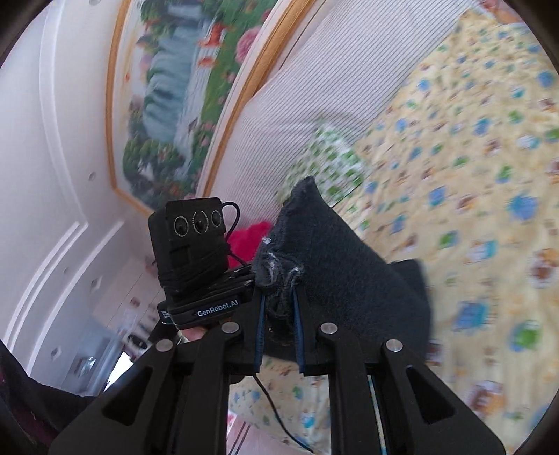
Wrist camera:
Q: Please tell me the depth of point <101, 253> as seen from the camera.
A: 1.93 m
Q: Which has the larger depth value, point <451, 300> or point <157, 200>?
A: point <157, 200>
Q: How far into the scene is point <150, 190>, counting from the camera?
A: 1.50 m
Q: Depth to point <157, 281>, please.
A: 2.92 m
